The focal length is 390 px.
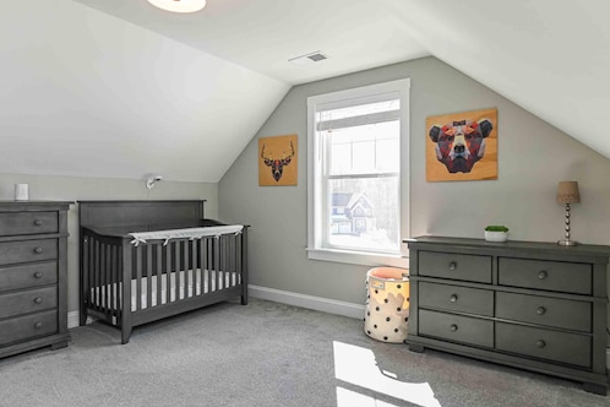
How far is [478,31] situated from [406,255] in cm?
216

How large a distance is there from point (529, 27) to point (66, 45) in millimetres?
2784

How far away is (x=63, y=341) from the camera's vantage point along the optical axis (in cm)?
306

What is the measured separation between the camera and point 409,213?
351 cm

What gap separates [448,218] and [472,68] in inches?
48.8

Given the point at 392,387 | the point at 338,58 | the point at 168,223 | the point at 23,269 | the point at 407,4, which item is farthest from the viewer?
the point at 168,223

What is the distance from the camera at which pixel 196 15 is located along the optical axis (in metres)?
2.63

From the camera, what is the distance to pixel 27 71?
268 cm

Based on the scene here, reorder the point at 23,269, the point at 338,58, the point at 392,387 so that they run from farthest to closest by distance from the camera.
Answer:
1. the point at 338,58
2. the point at 23,269
3. the point at 392,387

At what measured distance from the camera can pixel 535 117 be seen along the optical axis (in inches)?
114

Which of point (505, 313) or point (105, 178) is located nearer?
point (505, 313)

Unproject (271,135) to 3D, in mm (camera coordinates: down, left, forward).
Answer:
(-778, 383, 4474)

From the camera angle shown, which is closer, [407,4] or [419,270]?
[407,4]

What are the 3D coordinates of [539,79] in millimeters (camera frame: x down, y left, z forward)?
(-611, -1152, 1910)

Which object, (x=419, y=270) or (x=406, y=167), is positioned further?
(x=406, y=167)

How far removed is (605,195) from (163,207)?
4007 millimetres

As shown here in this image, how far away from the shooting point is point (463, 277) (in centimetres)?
281

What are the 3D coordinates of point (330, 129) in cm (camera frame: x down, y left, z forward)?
(-77, -26, 404)

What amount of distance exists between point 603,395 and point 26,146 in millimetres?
4375

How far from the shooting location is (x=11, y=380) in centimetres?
253

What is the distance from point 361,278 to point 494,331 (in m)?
1.35

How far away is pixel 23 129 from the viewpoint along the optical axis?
302 centimetres

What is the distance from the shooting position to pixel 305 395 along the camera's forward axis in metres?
2.35
